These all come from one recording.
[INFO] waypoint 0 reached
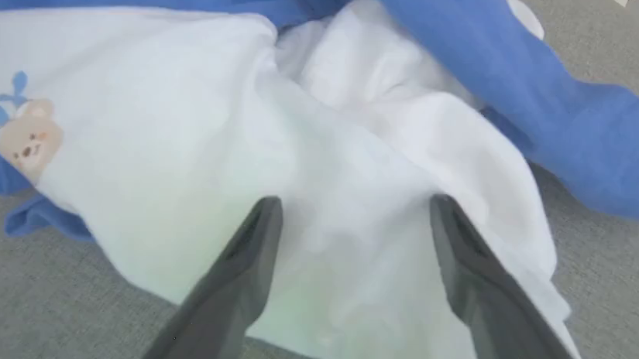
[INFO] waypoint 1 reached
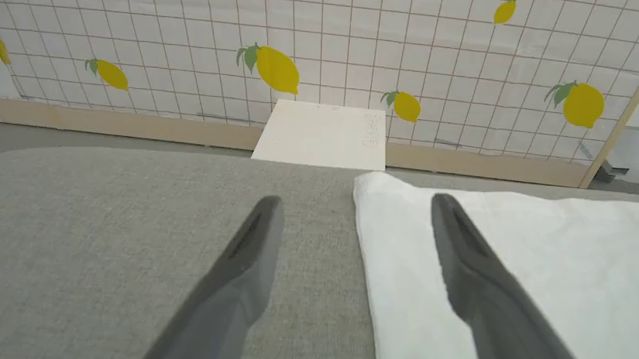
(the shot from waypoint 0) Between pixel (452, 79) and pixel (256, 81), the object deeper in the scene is pixel (452, 79).
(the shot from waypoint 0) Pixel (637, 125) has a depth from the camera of 14.2 cm.
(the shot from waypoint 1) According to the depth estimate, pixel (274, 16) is 67.4 cm from the camera.
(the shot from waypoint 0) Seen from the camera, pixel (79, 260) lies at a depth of 16.5 cm.
